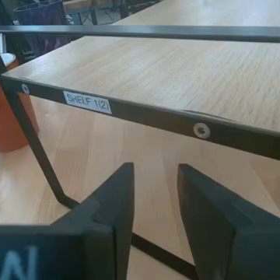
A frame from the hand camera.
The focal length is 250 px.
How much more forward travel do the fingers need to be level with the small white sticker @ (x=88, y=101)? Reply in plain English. Ignoring sideways offset, the small white sticker @ (x=88, y=101) is ahead of the fingertips along the tool axis by 2.0 inches.
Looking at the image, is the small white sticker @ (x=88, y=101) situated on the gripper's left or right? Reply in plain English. To bring the tool in line with the small white sticker @ (x=88, y=101), nudge it left.
